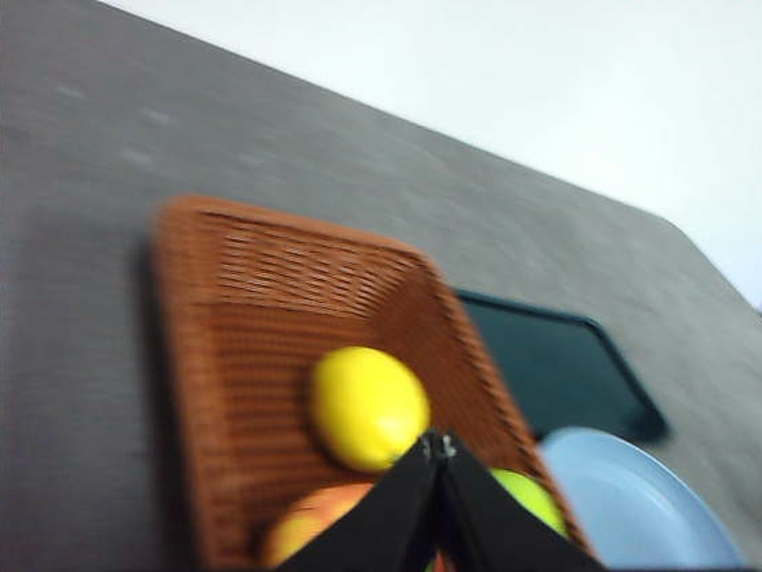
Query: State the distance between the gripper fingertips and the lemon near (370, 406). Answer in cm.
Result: 19.1cm.
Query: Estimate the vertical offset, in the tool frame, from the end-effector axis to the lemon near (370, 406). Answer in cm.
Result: 7.9cm down.
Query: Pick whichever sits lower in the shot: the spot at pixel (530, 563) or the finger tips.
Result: The spot at pixel (530, 563).
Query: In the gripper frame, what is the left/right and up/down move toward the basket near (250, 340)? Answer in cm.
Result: 11.4cm left / 6.8cm down.
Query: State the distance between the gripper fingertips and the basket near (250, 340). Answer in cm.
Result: 26.9cm.
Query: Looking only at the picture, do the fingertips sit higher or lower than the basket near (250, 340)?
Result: Lower.
